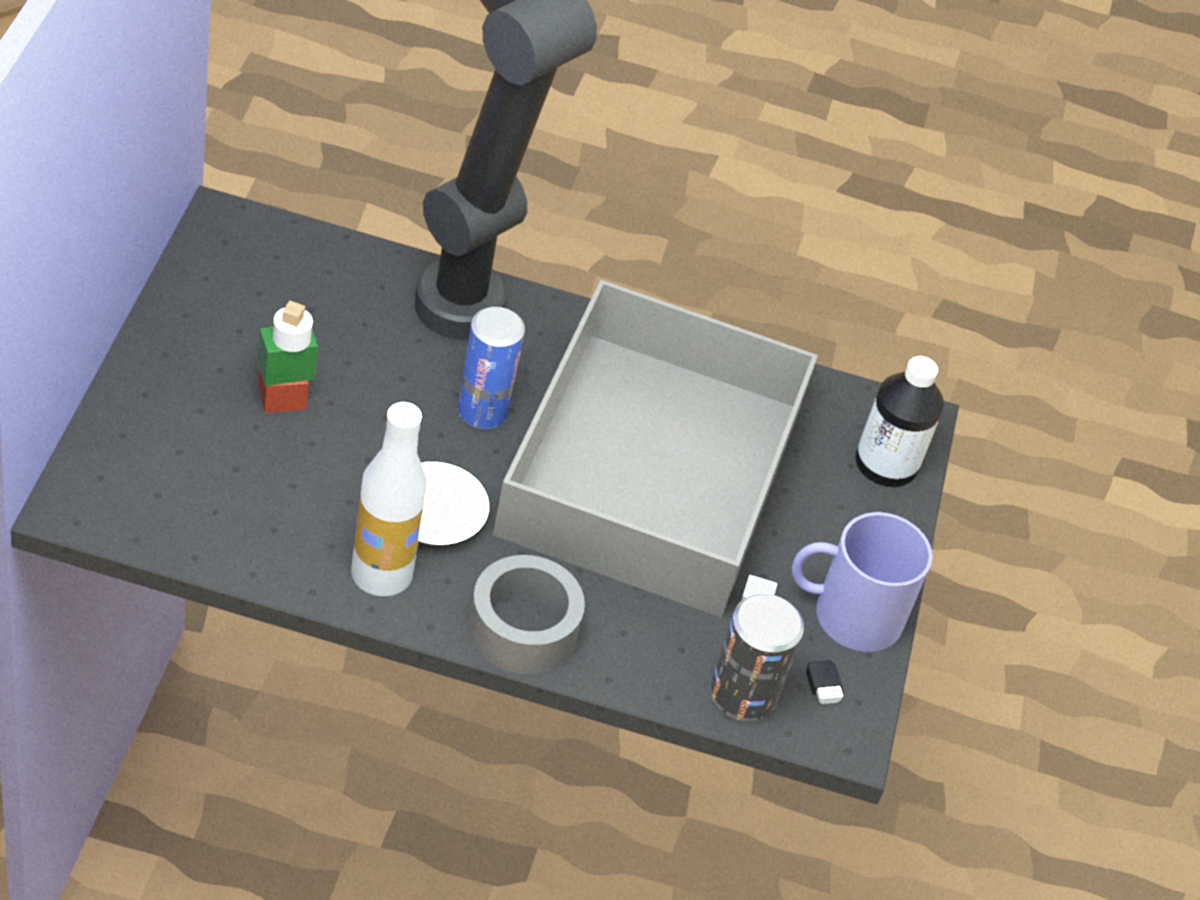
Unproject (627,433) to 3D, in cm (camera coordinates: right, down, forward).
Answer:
(2.9, -1.7, 246.2)

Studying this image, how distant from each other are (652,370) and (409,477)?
44.1cm

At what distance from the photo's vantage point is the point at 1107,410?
12.464ft

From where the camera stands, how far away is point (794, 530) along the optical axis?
2416 millimetres

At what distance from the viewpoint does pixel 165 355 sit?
243.7 cm

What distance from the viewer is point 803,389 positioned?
2.43 metres

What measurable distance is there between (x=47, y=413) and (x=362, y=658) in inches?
41.58

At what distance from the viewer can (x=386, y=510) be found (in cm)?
218.3

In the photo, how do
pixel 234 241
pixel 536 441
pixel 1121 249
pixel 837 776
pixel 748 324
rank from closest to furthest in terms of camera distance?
pixel 837 776
pixel 536 441
pixel 234 241
pixel 748 324
pixel 1121 249

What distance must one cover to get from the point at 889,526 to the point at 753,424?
242mm

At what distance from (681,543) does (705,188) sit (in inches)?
70.92

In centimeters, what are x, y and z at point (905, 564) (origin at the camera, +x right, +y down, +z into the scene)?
(30.1, 11.3, 233.5)

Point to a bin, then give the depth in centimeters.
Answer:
(655, 447), 245.6 centimeters

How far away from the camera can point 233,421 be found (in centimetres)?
239.3

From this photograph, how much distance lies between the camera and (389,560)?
7.345 ft

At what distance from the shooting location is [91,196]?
220.9 centimetres

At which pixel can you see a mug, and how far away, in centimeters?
[860, 597], 227.2 centimeters

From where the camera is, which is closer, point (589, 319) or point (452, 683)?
point (589, 319)
